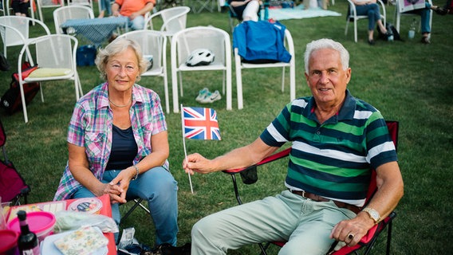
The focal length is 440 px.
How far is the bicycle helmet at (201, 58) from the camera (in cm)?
558.6
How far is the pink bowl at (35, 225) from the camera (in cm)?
187.7
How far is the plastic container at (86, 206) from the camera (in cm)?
214.4
